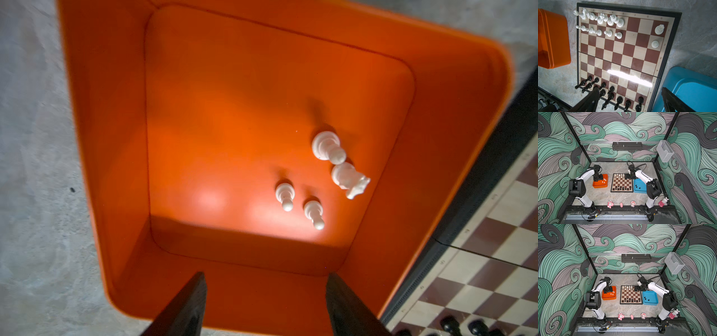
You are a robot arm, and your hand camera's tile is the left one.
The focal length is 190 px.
To aim at the orange tray at pixel (101,145), where should the TCP go, across and up or down in millimeters? Number only. Count left and up as positive. [82, 56]
How far is the orange tray at pixel (101,145) in front of your fingers, counting only the gripper's forward direction in millimeters? Number only. 32
